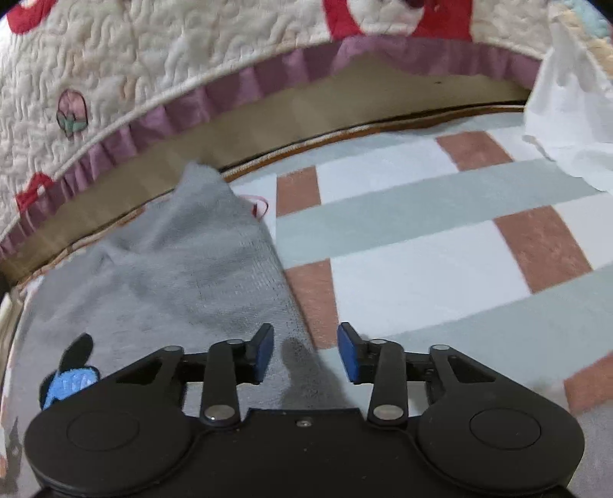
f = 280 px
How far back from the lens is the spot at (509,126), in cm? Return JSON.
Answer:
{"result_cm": 23.9}
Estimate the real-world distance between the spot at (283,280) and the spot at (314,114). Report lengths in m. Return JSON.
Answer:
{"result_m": 0.214}
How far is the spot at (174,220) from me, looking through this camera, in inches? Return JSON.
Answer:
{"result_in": 10.2}
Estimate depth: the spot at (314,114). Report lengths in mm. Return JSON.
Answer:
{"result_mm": 305}
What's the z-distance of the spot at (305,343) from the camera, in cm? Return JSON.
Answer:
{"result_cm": 16.4}
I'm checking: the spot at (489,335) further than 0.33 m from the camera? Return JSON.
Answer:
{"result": false}
